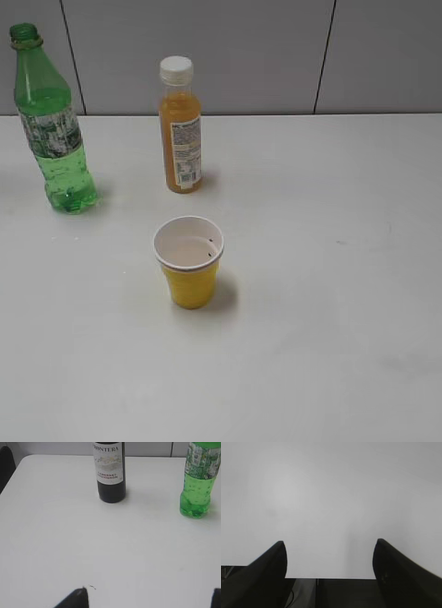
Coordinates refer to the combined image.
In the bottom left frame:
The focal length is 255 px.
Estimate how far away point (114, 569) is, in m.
0.426
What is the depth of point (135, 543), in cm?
46.8
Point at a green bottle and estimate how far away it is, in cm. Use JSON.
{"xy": [202, 471], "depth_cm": 44.0}
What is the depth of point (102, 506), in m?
0.537
